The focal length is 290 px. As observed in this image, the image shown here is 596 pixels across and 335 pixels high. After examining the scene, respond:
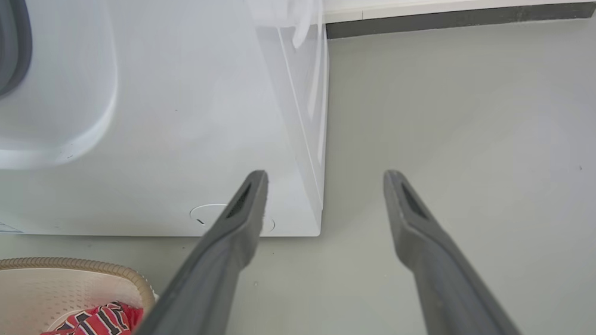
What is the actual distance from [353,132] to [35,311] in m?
0.589

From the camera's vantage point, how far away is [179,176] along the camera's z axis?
0.330m

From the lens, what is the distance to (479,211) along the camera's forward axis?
451 mm

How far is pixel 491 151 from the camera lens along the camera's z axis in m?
0.507

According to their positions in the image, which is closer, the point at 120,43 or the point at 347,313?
the point at 120,43

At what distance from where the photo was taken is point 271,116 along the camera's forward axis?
241 millimetres

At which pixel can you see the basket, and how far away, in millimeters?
(12,297), 410 millimeters

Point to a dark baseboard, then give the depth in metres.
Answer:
[460,14], 0.703 metres

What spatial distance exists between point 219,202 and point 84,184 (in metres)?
0.157

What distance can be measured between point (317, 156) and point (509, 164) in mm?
340

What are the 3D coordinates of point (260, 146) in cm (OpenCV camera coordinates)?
(-3.5, -1.9, 27.5)

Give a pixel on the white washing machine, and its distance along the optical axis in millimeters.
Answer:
(179, 99), 234 millimeters

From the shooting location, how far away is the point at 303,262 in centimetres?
46.0

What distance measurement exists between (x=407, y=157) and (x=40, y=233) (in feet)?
2.226

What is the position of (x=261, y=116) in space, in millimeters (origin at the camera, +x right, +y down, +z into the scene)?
(-30, -42, 242)

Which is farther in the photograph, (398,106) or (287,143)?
(398,106)

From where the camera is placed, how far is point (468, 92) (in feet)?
1.970

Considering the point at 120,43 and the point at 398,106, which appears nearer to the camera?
the point at 120,43

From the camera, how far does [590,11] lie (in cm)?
65.0

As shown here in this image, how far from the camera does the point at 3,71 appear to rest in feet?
0.821
